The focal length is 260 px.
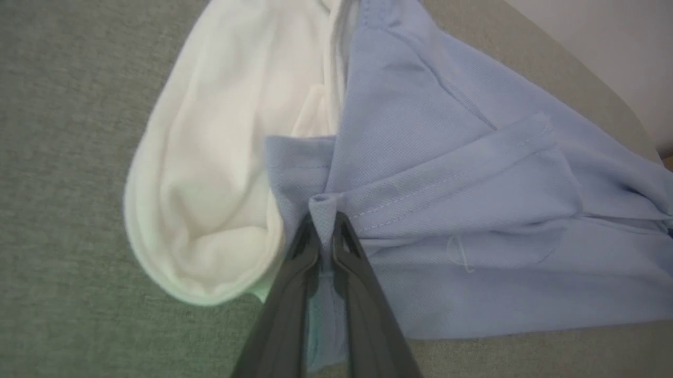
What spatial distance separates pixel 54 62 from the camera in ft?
0.28

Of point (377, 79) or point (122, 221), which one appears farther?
point (377, 79)

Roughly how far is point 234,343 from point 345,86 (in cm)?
12.2

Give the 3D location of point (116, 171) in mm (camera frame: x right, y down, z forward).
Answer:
(-76, -3, 88)

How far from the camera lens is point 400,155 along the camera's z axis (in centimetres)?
13.0

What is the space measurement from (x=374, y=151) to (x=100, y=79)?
0.371 ft

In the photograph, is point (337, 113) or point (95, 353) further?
point (337, 113)

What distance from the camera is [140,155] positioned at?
3.50 inches

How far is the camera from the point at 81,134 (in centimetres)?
8.6

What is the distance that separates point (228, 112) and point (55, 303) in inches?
3.38

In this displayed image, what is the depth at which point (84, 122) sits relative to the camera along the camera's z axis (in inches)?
3.42

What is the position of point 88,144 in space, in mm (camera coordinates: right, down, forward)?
(-85, -13, 86)

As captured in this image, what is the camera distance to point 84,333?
0.256 feet

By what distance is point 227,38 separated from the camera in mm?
111

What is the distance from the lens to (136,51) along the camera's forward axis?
0.321 ft

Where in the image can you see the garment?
[473,210]

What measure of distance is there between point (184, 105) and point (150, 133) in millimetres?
16

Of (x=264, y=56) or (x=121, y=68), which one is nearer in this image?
(x=121, y=68)

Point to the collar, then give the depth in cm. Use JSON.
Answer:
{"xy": [210, 184], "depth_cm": 9.6}
